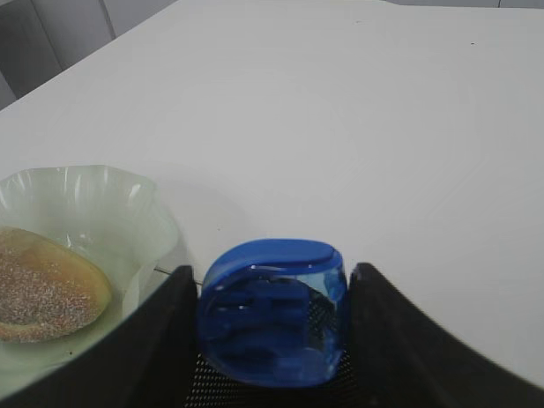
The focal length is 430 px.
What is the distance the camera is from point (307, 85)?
0.545m

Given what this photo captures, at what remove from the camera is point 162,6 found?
1.087 m

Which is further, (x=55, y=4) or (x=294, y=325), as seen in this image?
(x=55, y=4)

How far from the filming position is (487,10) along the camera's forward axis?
64.7cm

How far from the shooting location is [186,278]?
0.358ft

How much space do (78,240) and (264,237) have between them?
0.158 metres

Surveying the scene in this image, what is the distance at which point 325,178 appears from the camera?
403 millimetres

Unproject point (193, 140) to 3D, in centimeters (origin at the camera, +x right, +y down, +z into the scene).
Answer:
(-8.8, -7.1, 48.5)

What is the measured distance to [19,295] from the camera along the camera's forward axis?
27.0 centimetres

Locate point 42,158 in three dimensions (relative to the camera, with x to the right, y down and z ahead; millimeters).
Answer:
(-262, -53, 499)

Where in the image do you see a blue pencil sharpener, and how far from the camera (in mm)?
[272,322], 115 mm

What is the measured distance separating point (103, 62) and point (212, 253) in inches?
19.64

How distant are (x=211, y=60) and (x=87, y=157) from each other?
257 millimetres

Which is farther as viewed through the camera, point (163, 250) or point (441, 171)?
point (441, 171)

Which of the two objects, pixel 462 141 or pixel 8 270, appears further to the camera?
pixel 462 141

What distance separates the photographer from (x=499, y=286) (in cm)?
29.4

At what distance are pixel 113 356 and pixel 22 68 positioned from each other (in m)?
1.768

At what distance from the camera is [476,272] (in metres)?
0.304
